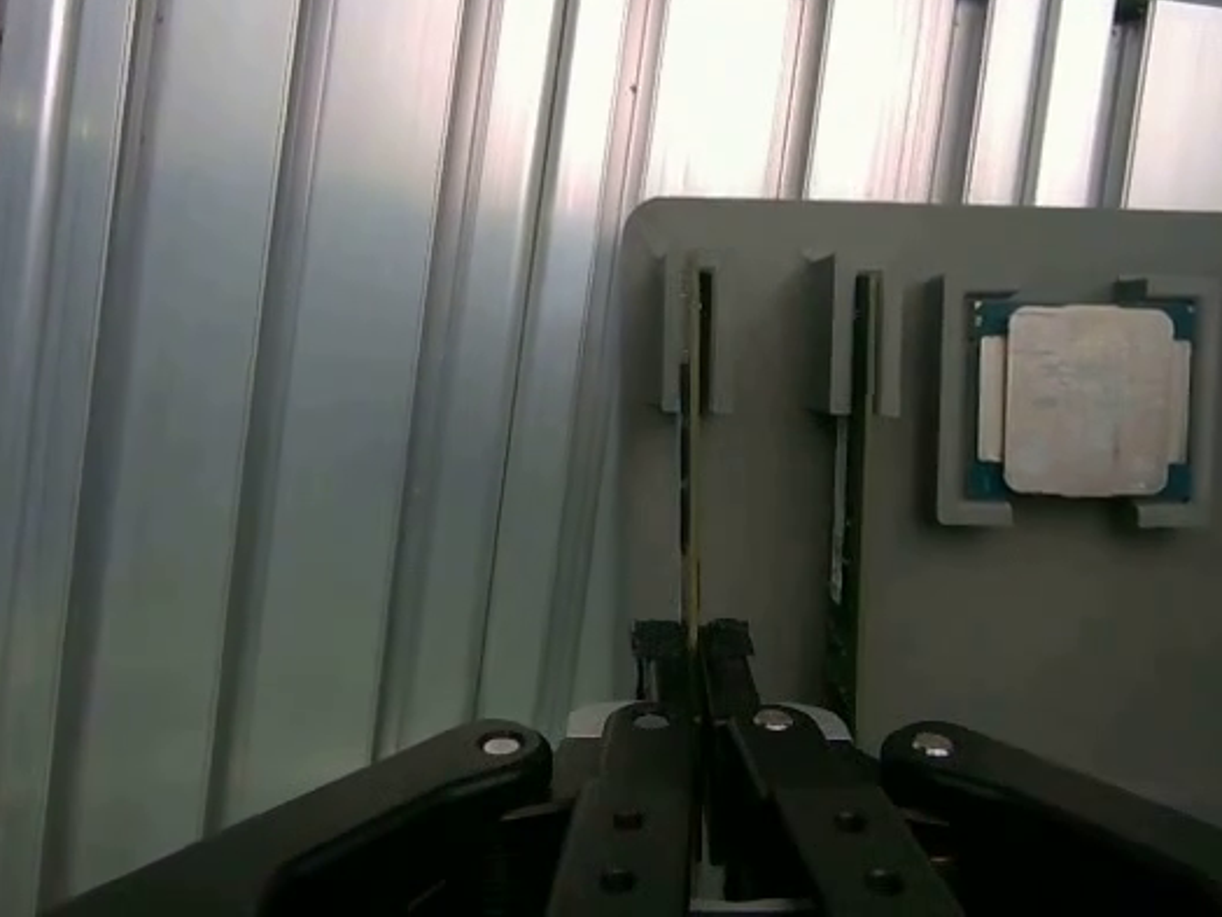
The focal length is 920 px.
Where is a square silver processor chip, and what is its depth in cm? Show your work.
Position in the image: (1094, 386)
Opposite edges: (1094, 306), (1094, 495)
Size in the image = 495 - 306 = 189 px
Physical size ≈ 4.3 cm
Depth = focal length * physical size / size in the image = 920 * 4.3 / 189 = 20.9 cm
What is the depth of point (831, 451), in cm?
22.0
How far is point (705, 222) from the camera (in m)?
0.220
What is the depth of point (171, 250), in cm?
22.4
